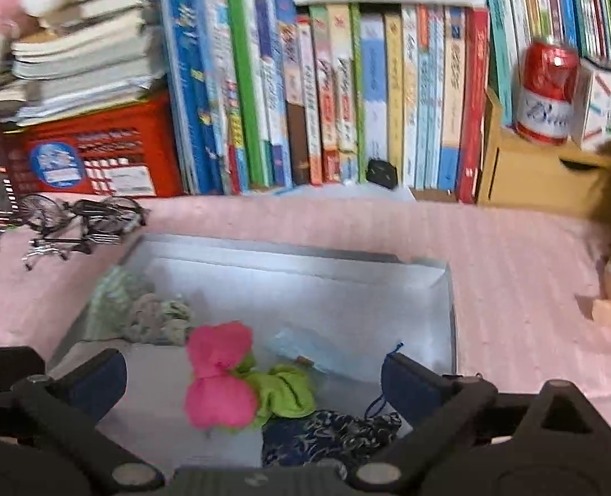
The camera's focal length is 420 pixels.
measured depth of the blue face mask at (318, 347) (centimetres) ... 31.9
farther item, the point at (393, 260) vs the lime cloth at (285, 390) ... point at (393, 260)
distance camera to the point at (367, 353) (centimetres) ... 31.5
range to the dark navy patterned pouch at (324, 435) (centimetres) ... 22.5
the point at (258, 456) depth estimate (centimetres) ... 24.9
